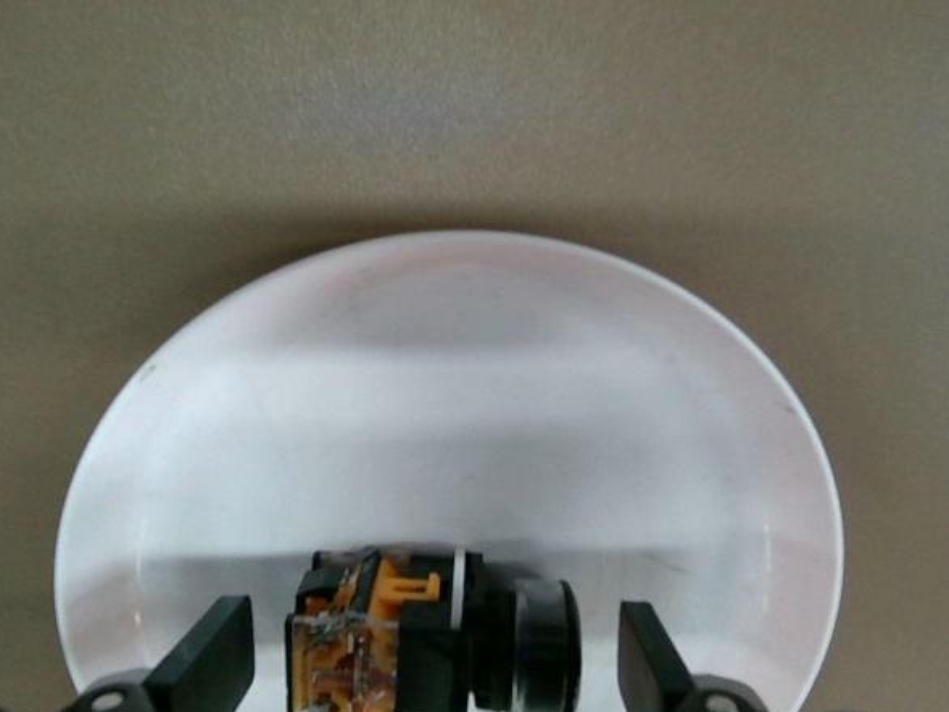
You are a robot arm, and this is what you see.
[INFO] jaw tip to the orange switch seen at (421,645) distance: 2.8 cm
